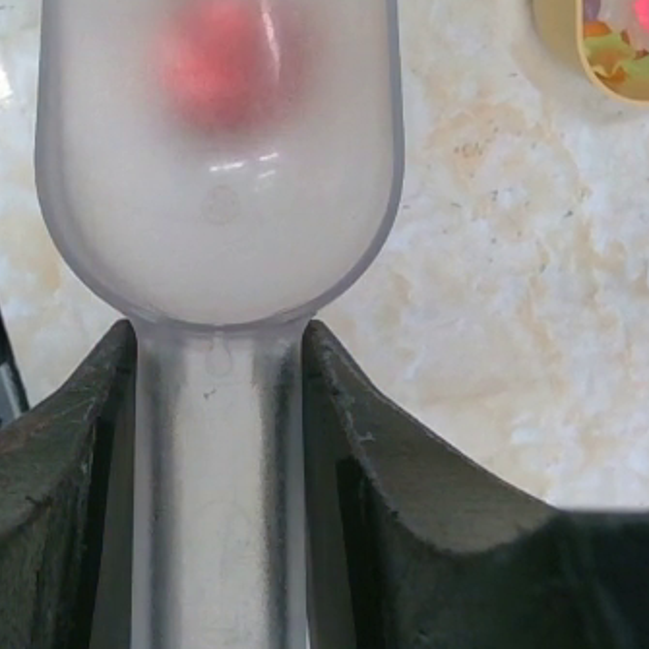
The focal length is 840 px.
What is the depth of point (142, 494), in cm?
12.1
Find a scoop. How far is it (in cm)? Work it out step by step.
Location: (221, 74)
Endpoints: (43, 210), (394, 210)
Apparent size = 394 − 43 = 351 px
True size ≈ 5.4 cm
Distance = focal length × true size ÷ apparent size = 840 × 5.4 ÷ 351 = 12.9 cm
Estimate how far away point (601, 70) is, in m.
0.329
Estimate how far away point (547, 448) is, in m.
0.459
